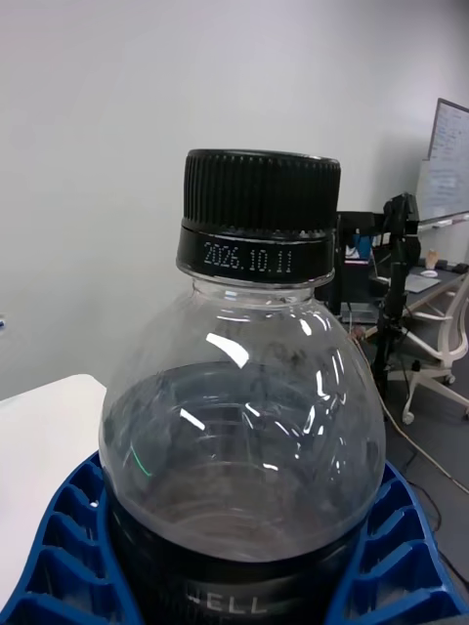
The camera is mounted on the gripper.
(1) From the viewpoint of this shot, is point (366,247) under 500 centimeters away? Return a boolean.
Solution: true
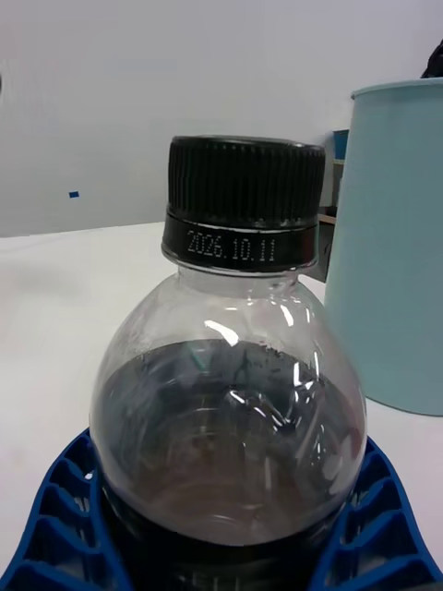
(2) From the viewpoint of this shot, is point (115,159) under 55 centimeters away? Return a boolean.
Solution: false
